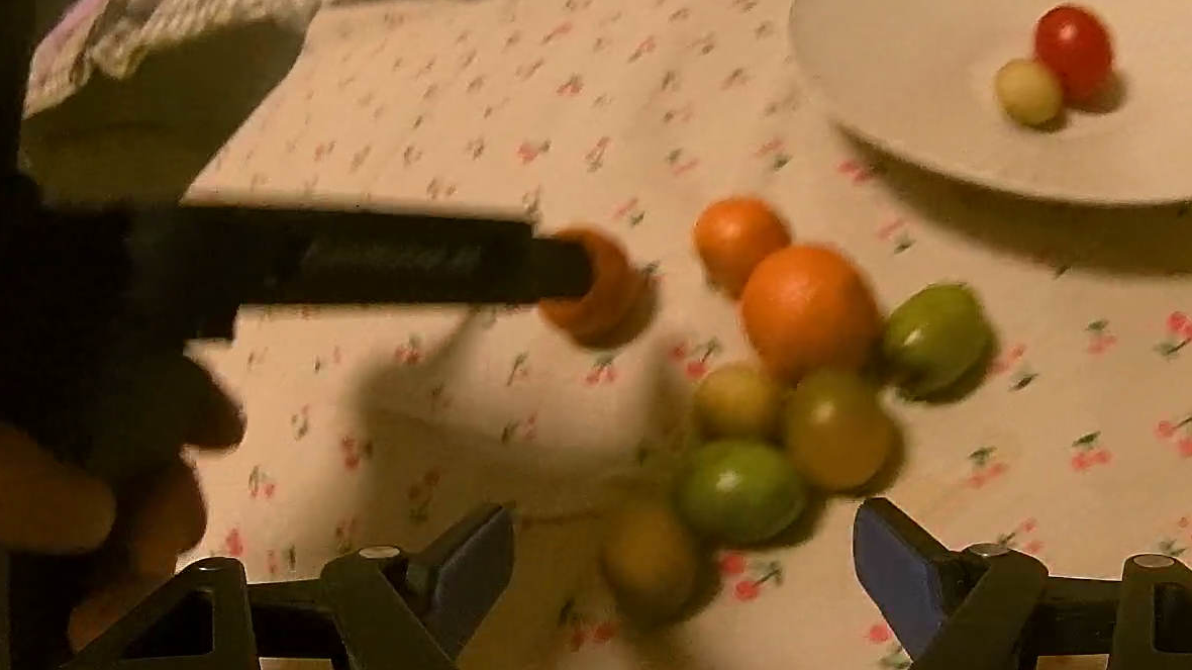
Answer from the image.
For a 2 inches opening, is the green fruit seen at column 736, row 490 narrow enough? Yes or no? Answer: Yes
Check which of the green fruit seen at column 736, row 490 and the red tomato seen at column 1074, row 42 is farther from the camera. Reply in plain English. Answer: Comparing the red tomato seen at column 1074, row 42 and the green fruit seen at column 736, row 490, the more distant object is the red tomato.
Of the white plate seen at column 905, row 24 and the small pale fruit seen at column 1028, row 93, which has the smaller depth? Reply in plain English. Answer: When the white plate seen at column 905, row 24 and the small pale fruit seen at column 1028, row 93 are compared by distance to the camera, the closer is the small pale fruit.
